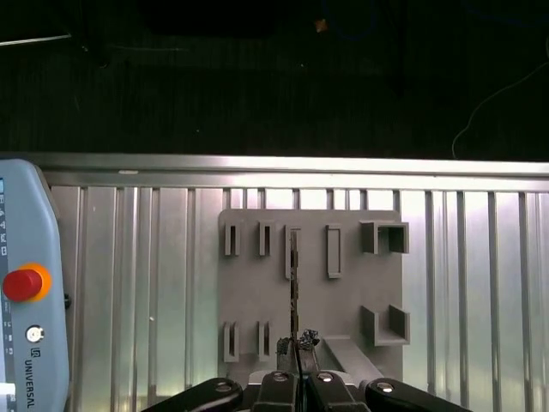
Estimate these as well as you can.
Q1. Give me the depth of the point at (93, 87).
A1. 1.16 m.

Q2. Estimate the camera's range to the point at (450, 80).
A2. 1.26 m.

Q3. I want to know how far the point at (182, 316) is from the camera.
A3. 0.38 m.

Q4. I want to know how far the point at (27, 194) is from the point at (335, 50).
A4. 1.17 m.

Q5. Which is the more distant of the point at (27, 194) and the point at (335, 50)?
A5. The point at (335, 50).

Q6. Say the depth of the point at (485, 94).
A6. 1.27 m.

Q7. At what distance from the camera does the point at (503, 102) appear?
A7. 1.28 m.

